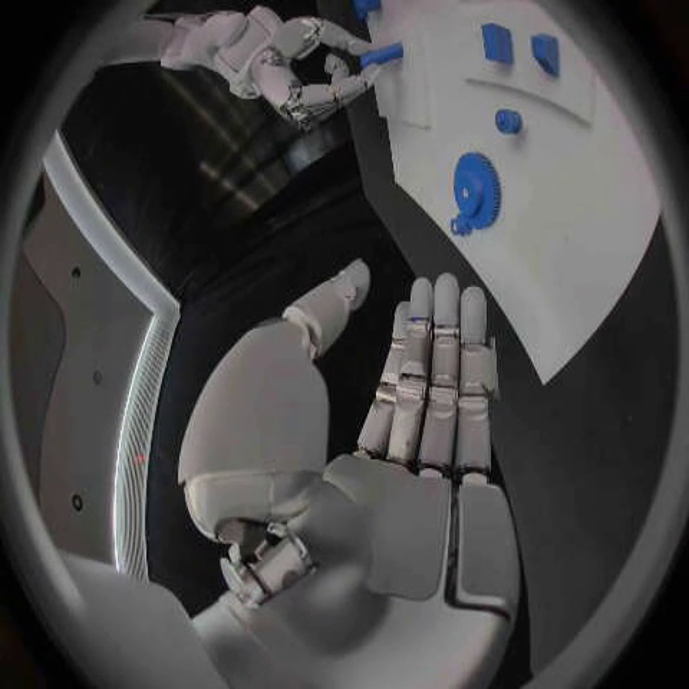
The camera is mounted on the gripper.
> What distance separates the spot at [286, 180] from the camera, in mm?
1041 millimetres or so.
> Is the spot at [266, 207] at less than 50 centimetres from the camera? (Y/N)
N
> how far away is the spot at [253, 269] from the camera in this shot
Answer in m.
Depth: 1.211 metres.
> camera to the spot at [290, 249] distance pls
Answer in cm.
Somewhere near 114.0 centimetres.
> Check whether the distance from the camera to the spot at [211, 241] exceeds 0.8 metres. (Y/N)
Y
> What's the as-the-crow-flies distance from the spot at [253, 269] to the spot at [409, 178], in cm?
About 120.4 centimetres.
